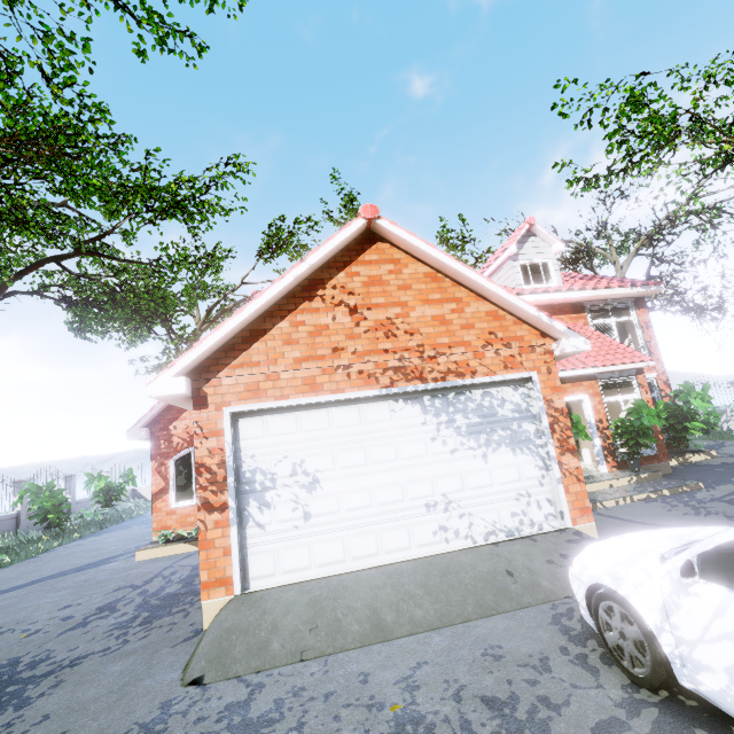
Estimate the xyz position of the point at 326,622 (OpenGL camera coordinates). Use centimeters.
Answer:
(-48, -298, -429)

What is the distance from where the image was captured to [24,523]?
15.1 m

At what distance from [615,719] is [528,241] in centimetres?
1443

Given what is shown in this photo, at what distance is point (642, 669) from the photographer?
2.79 meters

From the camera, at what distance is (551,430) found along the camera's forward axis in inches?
243

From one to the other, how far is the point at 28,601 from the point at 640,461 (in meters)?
15.0

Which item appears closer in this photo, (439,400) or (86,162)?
(439,400)

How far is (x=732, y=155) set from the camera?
1431cm

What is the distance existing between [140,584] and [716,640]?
28.4ft

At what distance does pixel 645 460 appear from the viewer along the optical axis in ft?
34.8

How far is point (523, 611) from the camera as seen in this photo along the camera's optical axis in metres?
4.17

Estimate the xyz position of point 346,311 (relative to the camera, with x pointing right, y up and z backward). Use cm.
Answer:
(-33, 92, -608)

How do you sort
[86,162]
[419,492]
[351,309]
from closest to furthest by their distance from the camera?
1. [419,492]
2. [351,309]
3. [86,162]

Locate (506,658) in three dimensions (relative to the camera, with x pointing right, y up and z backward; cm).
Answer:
(129, -269, -339)

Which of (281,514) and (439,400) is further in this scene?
(439,400)

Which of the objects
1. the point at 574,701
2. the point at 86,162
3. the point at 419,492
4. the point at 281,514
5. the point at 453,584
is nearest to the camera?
the point at 574,701

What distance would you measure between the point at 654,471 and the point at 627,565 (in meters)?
8.56

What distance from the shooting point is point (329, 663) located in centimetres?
370

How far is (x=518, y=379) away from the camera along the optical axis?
6.41 metres

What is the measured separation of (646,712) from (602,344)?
11.3 meters

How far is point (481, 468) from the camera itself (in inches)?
235

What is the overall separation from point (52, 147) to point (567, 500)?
17.6 metres

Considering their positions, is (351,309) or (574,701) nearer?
(574,701)
